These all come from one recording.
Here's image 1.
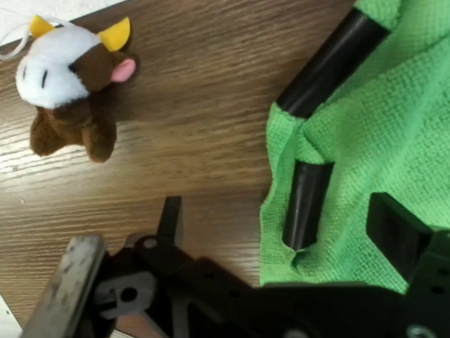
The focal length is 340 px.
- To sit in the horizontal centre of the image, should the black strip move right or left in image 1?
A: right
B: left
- B
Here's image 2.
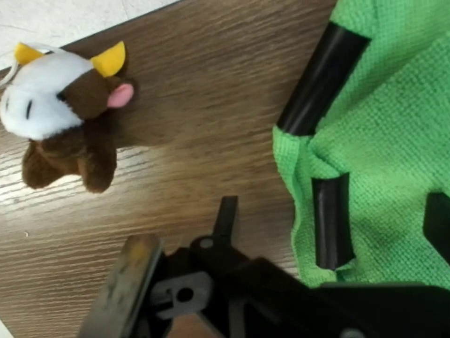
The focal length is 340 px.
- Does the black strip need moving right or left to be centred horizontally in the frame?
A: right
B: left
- B
